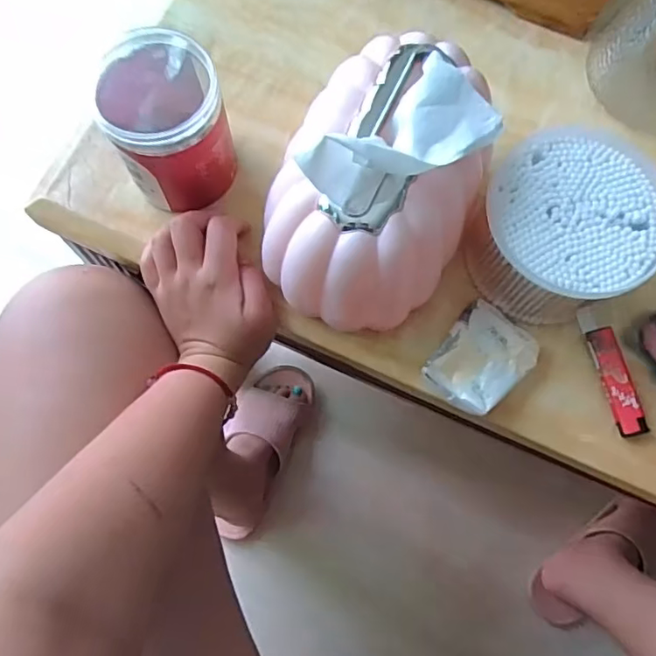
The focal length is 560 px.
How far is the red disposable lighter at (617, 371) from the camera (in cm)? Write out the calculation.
Edges: (588, 305), (636, 436)
True size ~ 10.2 cm
Apparent size = sqrt((636 - 588)**2 + (436 - 305)**2) = 140 px
Depth = focal length * true size / apparent size = 560 * 10.2 / 140 = 40.8 cm
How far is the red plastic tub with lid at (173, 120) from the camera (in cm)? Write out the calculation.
Edges: (164, 28), (164, 211)
True size ~ 13.2 cm
Apparent size = 211 - 28 = 183 px
Depth = focal length * true size / apparent size = 560 * 13.2 / 183 = 40.4 cm
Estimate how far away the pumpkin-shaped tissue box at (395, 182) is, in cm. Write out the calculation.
Edges: (446, 41), (327, 324)
True size ~ 20.6 cm
Apparent size = sqrt((446 - 327)**2 + (324 - 41)**2) = 307 px
Depth = focal length * true size / apparent size = 560 * 20.6 / 307 = 37.6 cm
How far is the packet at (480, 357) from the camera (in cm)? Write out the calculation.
Edges: (511, 322), (451, 404)
True size ~ 7.4 cm
Apparent size = sqrt((511 - 451)**2 + (404 - 322)**2) = 102 px
Depth = focal length * true size / apparent size = 560 * 7.4 / 102 = 40.6 cm
